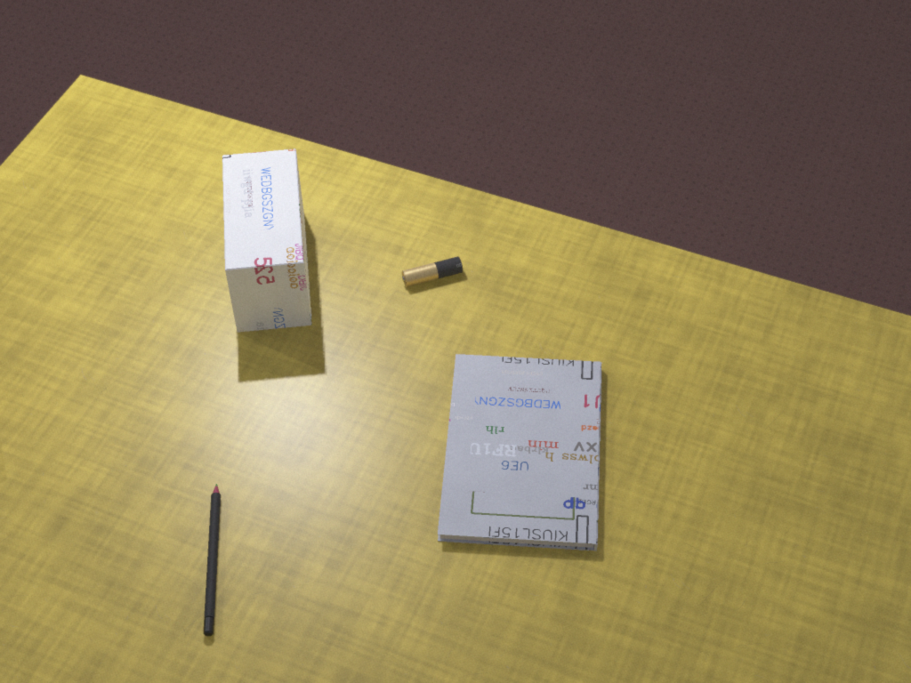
<question>What's the spatial distance between point (299,128) and the box near (265,241)? Report lengths in inches.</question>
<answer>approx. 52.2 in</answer>
<question>What's the spatial distance between the book near (522,453) and point (234,253)? Report lengths in inches.</question>
<answer>approx. 10.9 in</answer>
<question>What's the spatial distance between the battery near (431,271) and the pen near (212,563)? Report lengths in inches.</question>
<answer>approx. 12.6 in</answer>
<question>What's the spatial distance between point (25,582) and point (295,211)? Report lengths in inches.</question>
<answer>approx. 14.1 in</answer>
<question>What's the spatial distance between point (465,460) and point (129,76)? Report lengths in inches.</question>
<answer>approx. 64.5 in</answer>
<question>Is the book near (522,453) nearer than 90 in to the camera or not? Write 1 for yes and 0 for no.</question>
<answer>1</answer>
<question>Guess how far point (234,253) is from the lens. Report lengths in inches.</question>
<answer>approx. 47.2 in</answer>
<question>What's the distance to the pen near (212,563) from the camera position? Report lengths in inches.</question>
<answer>approx. 43.2 in</answer>
